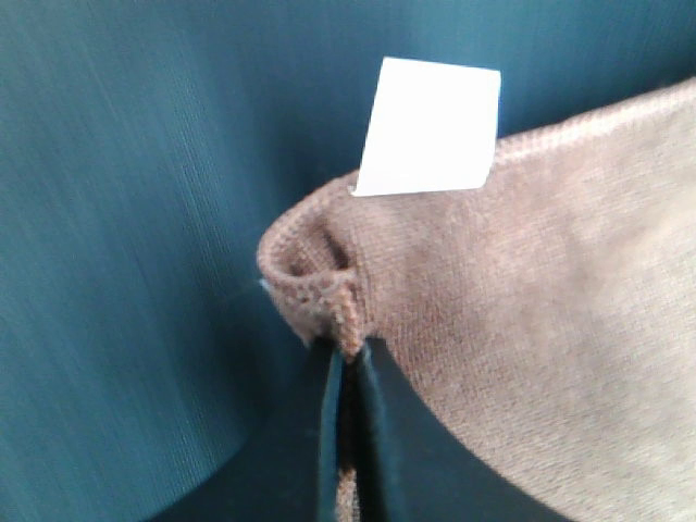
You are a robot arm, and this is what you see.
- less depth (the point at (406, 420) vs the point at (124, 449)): point at (406, 420)
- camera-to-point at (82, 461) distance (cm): 19.9
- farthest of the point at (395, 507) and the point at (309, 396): point at (309, 396)
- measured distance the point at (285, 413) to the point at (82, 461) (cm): 15.4
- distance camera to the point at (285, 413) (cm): 8.5
